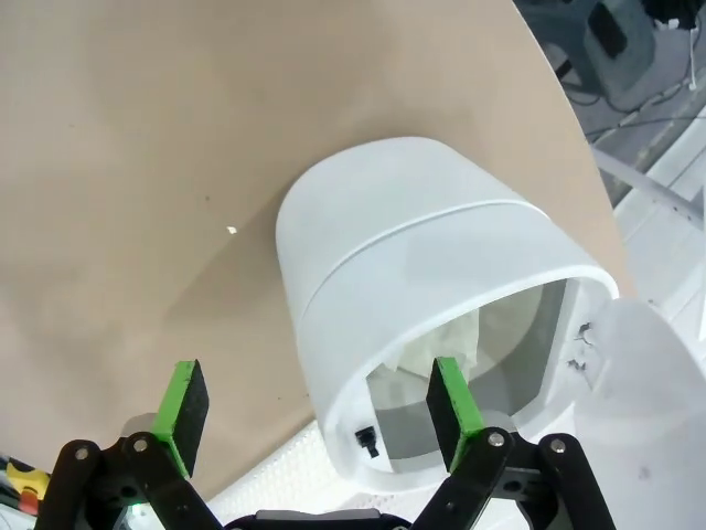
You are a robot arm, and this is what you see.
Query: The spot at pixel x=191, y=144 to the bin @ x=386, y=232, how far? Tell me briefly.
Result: Estimated: 117 millimetres.
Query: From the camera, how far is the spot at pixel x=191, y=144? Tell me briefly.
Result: Maybe 188 millimetres.
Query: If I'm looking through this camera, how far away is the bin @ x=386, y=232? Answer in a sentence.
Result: Its depth is about 143 millimetres.
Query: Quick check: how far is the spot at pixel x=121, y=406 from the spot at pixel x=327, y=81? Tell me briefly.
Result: Roughly 290 millimetres in a straight line.
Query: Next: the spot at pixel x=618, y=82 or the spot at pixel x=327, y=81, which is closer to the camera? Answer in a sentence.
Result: I'd say the spot at pixel x=327, y=81.
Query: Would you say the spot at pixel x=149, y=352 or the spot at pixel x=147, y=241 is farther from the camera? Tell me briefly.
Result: The spot at pixel x=149, y=352.
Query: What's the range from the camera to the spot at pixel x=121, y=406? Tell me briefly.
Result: Maybe 282 millimetres.
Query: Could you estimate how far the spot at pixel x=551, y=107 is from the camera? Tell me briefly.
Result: Somewhere near 229 millimetres.
